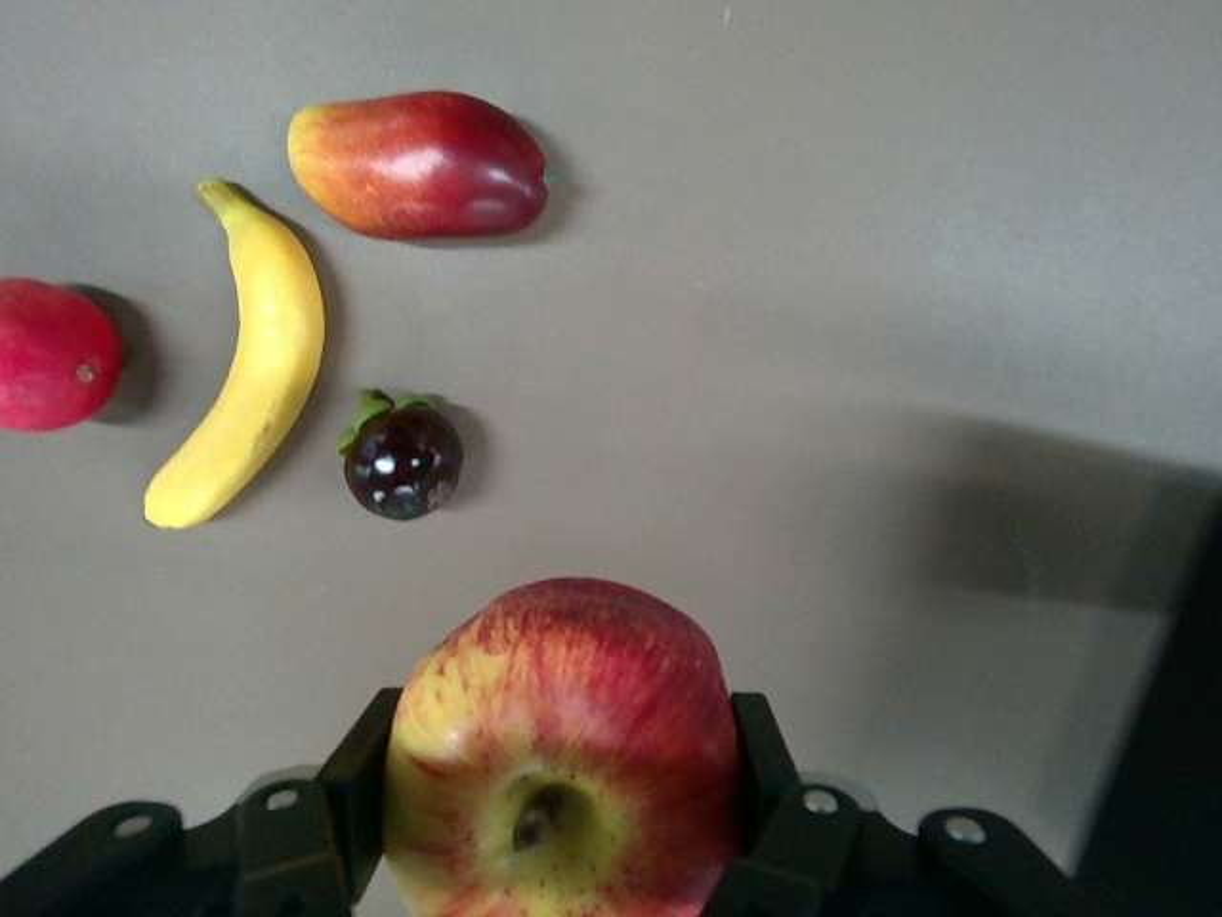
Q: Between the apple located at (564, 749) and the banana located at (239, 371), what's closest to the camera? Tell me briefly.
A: The apple, it seems.
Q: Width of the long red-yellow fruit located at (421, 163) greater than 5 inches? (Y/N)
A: N.
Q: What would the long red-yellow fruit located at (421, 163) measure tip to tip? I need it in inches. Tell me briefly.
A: 4.5 inches end to end.
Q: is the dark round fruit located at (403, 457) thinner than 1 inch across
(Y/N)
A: N.
